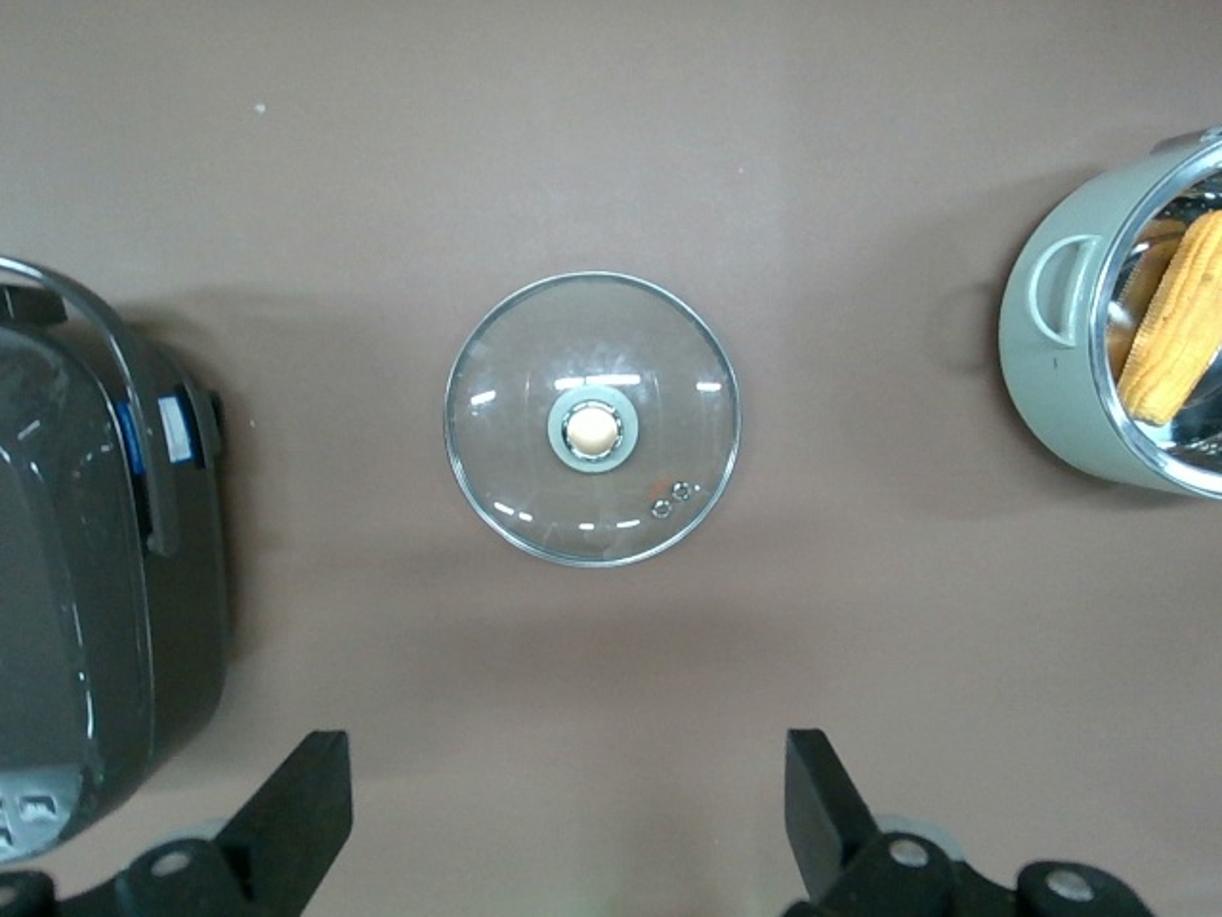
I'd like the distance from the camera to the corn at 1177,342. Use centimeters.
53.3
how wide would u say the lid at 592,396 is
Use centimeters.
23.7
